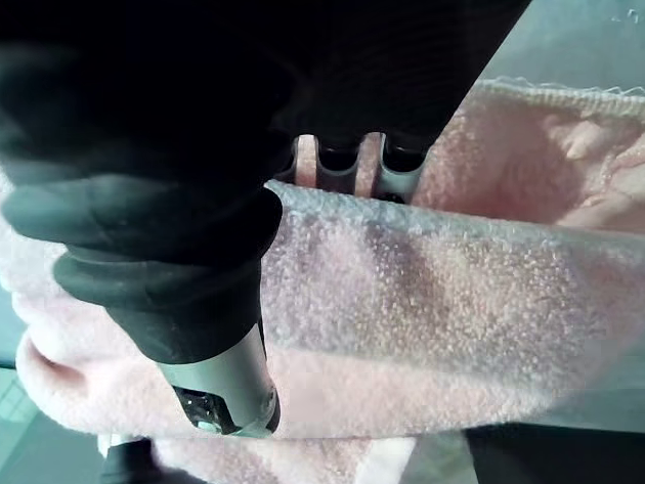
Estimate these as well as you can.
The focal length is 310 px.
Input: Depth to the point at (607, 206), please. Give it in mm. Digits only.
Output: 172
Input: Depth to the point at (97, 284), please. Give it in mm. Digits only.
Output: 59
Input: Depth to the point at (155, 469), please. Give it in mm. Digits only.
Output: 186
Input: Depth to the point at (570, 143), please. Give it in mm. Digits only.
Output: 168
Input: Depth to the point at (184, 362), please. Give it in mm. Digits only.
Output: 63
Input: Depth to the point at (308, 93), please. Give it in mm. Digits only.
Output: 69
